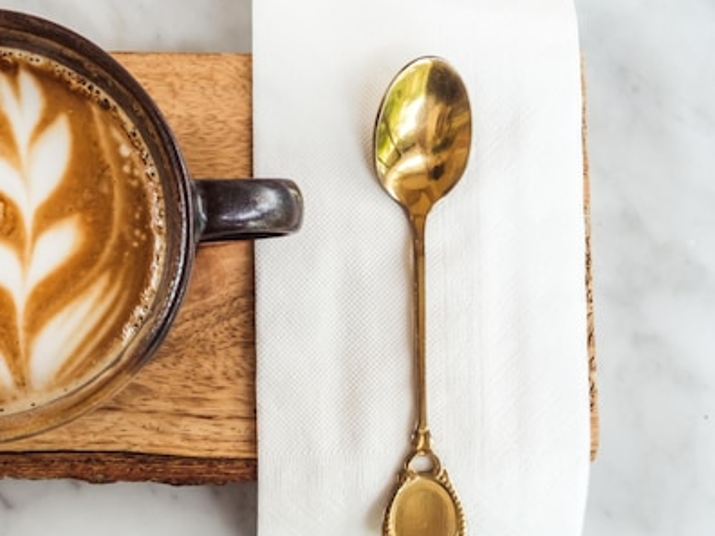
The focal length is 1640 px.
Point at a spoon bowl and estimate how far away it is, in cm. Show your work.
Pixel: (423, 134)
Edges: (412, 213), (434, 58)
Apparent span = sqrt((434 - 412)**2 + (213 - 58)**2) = 157 px
Real span ~ 4.1 cm
Depth = focal length * real span / apparent span = 1640 * 4.1 / 157 = 42.8 cm
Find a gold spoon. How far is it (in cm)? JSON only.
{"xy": [421, 184], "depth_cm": 42.5}
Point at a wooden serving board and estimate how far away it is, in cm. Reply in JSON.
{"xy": [168, 388], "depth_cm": 42.0}
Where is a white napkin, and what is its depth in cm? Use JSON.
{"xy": [470, 271], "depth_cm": 42.9}
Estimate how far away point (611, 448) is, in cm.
46.7
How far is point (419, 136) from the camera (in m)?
0.424
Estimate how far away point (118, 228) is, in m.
0.397
